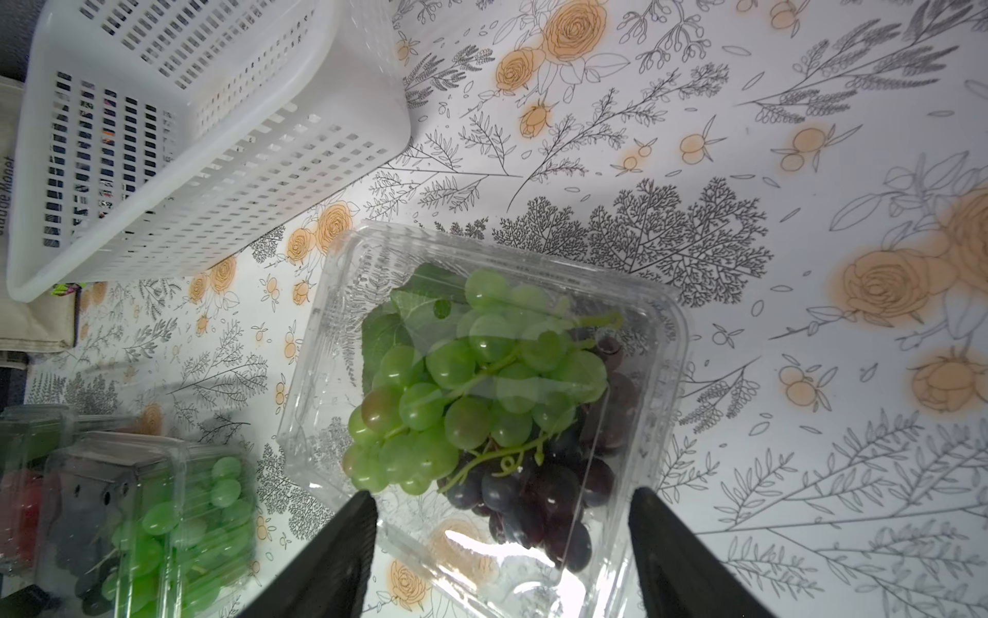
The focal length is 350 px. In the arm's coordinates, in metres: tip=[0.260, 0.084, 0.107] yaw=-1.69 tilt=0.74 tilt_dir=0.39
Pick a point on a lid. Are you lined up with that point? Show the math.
Lid: at (481, 391)
Going straight down, the gripper lands at: (550, 466)
Error right in the image ≈ -0.024 m
Error up in the image ≈ 0.028 m
Image right, in the arm's axes = (cos(yaw), sin(yaw)) = (cos(-1.69), sin(-1.69)) = (-0.119, -0.993)
Image up, in the arm's axes = (-sin(yaw), cos(yaw)) = (0.993, -0.119)
Move = error right × image right + error up × image up = -0.024 × (-0.119, -0.993) + 0.028 × (0.993, -0.119) = (0.031, 0.020) m
New position = tip + move = (0.260, 0.084) + (0.031, 0.020) = (0.291, 0.104) m
Distance to move = √(0.031² + 0.020²) = 0.037 m
Lined up (within 0.02 m)? 0.037 ≥ 0.02, so no
